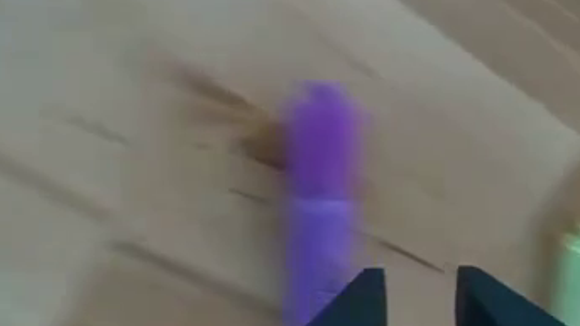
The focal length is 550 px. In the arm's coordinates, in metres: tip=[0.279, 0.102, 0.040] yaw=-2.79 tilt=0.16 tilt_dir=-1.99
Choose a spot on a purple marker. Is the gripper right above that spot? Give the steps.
Purple marker: at (318, 203)
Going straight down, the gripper lands at: (389, 215)
Error right in the image ≈ -0.021 m
Error up in the image ≈ 0.008 m
Image right, in the arm's axes = (cos(yaw), sin(yaw)) = (cos(-2.79), sin(-2.79)) = (-0.939, -0.344)
Image up, in the arm's axes = (-sin(yaw), cos(yaw)) = (0.344, -0.939)
Move = error right × image right + error up × image up = -0.021 × (-0.939, -0.344) + 0.008 × (0.344, -0.939) = (0.022, 0.000) m
New position = tip + move = (0.279, 0.102) + (0.022, 0.000) = (0.301, 0.102) m
Length of the move = √(0.022² + 0.000²) = 0.022 m
Lined up (within 0.02 m)? 0.022 ≥ 0.02, so no
